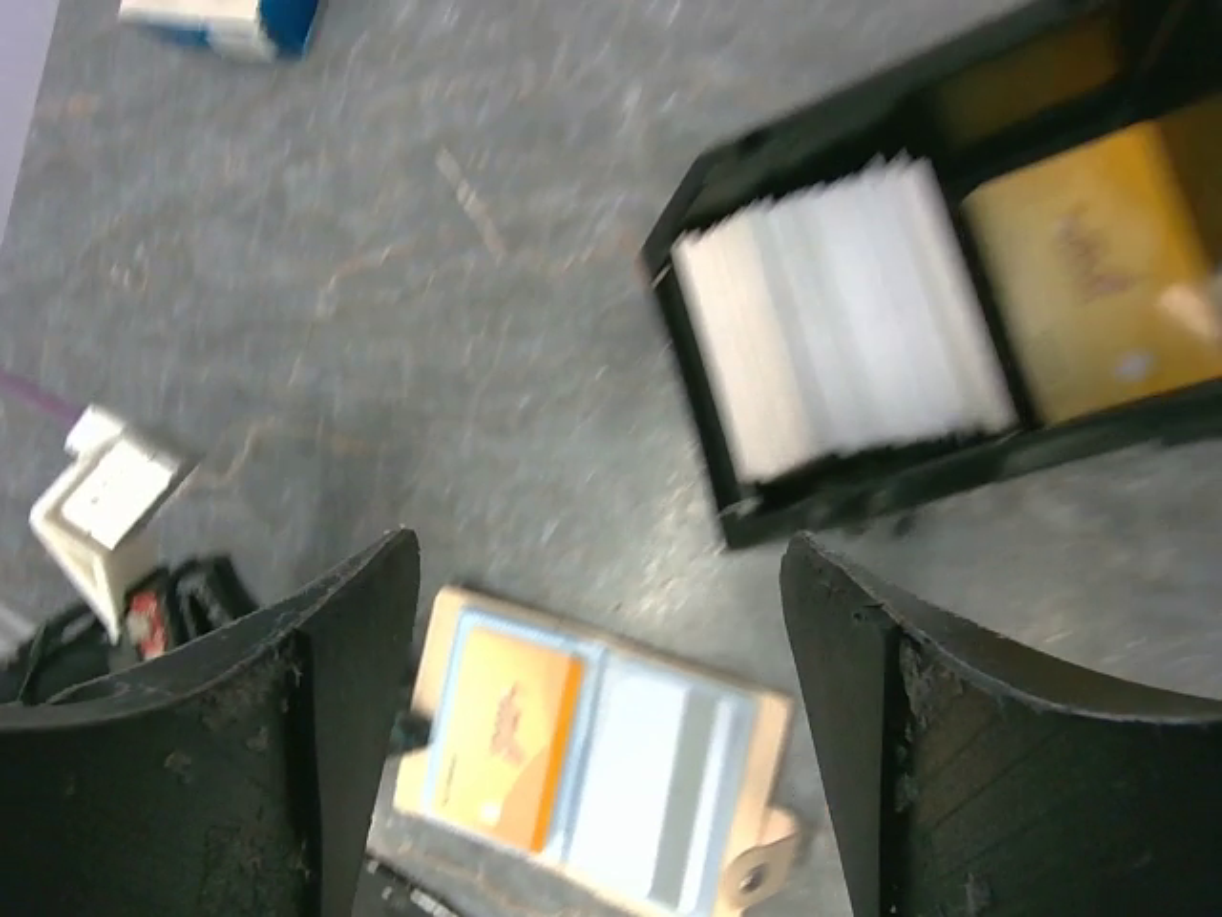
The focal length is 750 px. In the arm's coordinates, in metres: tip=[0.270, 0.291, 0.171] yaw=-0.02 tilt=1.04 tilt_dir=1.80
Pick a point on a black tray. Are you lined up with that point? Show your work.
Black tray: pixel (829, 138)
Spot straight below the gripper: (727, 545)
Gap right in the image ≈ 0.041 m
Gap up in the image ≈ 0.120 m
Image right, in the arm's axes = (cos(yaw), sin(yaw)) = (cos(-0.02), sin(-0.02)) = (1.000, -0.020)
Image up, in the arm's axes = (-sin(yaw), cos(yaw)) = (0.020, 1.000)
Move = gap right * image right + gap up * image up = 0.041 * (1.000, -0.020) + 0.120 * (0.020, 1.000) = (0.043, 0.119) m
Goal = tip + move = (0.270, 0.291) + (0.043, 0.119) = (0.313, 0.410) m
Distance to move = sqrt(0.043^2 + 0.119^2) = 0.127 m
Lined up (within 0.02 m)? 0.127 >= 0.02, so no
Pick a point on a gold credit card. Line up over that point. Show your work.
Gold credit card: pixel (516, 686)
Spot straight below the gripper: (727, 545)
Gap right in the image ≈ -0.105 m
Gap up in the image ≈ -0.060 m
Image right, in the arm's axes = (cos(yaw), sin(yaw)) = (cos(-0.02), sin(-0.02)) = (1.000, -0.020)
Image up, in the arm's axes = (-sin(yaw), cos(yaw)) = (0.020, 1.000)
Move = gap right * image right + gap up * image up = -0.105 * (1.000, -0.020) + (-0.060) * (0.020, 1.000) = (-0.106, -0.058) m
Goal = tip + move = (0.270, 0.291) + (-0.106, -0.058) = (0.164, 0.233) m
Distance to move = sqrt((-0.106)^2 + (-0.058)^2) = 0.121 m
Already lined up (within 0.02 m)? 0.121 >= 0.02, so no
